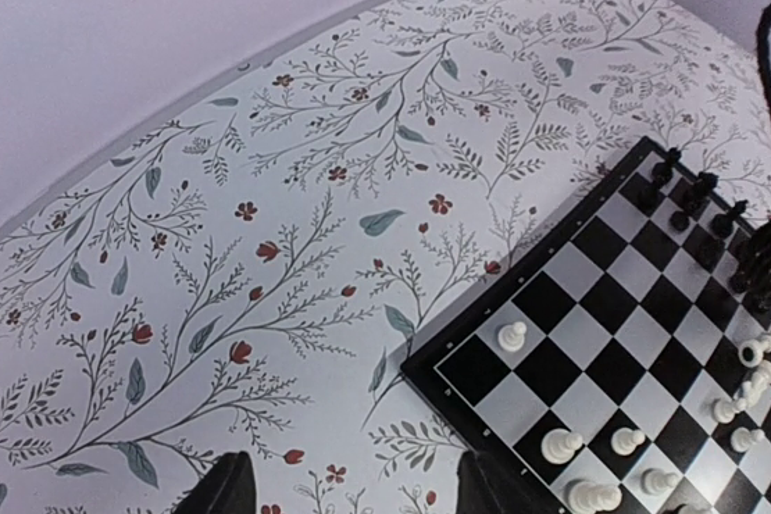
Question: The white rook at (588, 498) relative to the end effector axis, up/down, as seen from the wrist camera?
Options: down 132 mm | up 132 mm
Answer: down 132 mm

Question: Can you tell me the distance from the gripper's fingers to the white pawn at (560, 443)?
Options: 370 mm | 182 mm | 89 mm | 44 mm
Answer: 182 mm

Question: In order to align with the board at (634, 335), should the arm translate left or right?
Options: left | right
Answer: right

Question: How far ahead, along the approach direction, is the white rook at (588, 498) from the gripper fingers?
Options: 36 mm | 66 mm
Answer: 66 mm

Question: The board — how far ahead of the fingertips along the approach axis?
Options: 89 mm | 143 mm
Answer: 143 mm

Question: Quick one: lateral offset from the jaws to the white rook at (588, 498)?
Options: right 127 mm | left 127 mm
Answer: right 127 mm

